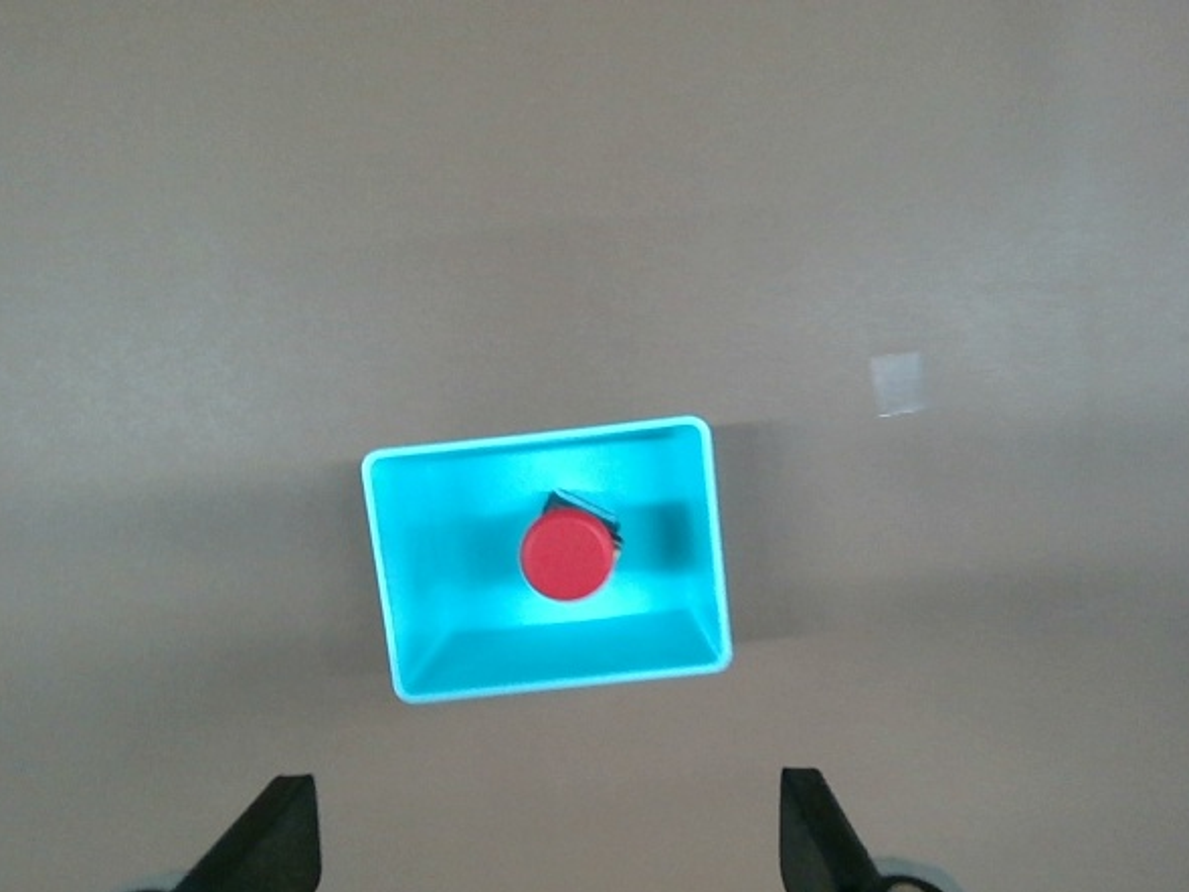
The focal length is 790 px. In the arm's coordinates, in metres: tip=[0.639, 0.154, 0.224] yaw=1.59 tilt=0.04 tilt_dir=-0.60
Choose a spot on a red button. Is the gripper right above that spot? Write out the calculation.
Red button: at (567, 551)
Where the gripper would land: (587, 594)
Error right in the picture ~ -0.008 m
Error up in the picture ~ 0.018 m
Picture right, in the arm's axes = (cos(yaw), sin(yaw)) = (cos(1.59), sin(1.59)) = (-0.019, 1.000)
Picture up, in the arm's axes = (-sin(yaw), cos(yaw)) = (-1.000, -0.019)
Move = error right * picture right + error up * picture up = -0.008 * (-0.019, 1.000) + 0.018 * (-1.000, -0.019) = (-0.018, -0.008) m
New position = tip + move = (0.639, 0.154) + (-0.018, -0.008) = (0.621, 0.146) m
Length of the move = sqrt((-0.018)**2 + (-0.008)**2) = 0.01970 m
Lined up (within 0.02 m)? 0.01970 < 0.02, so yes
